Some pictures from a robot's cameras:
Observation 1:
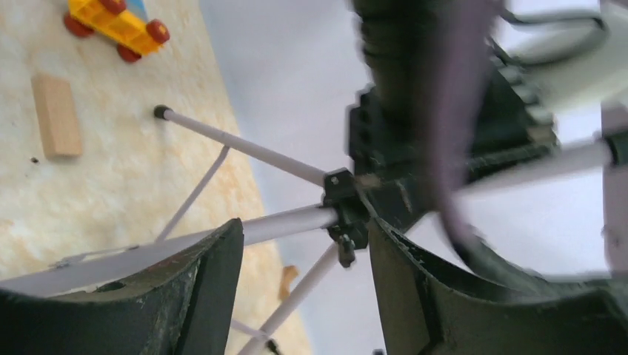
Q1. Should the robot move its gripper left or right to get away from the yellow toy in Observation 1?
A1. right

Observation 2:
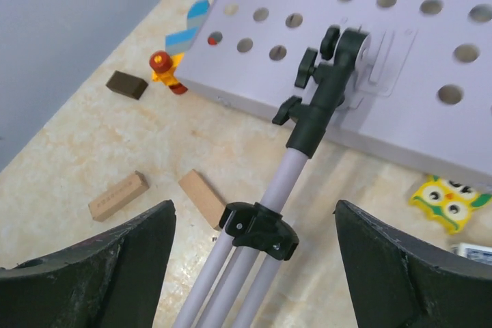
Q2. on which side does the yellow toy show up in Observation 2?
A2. right

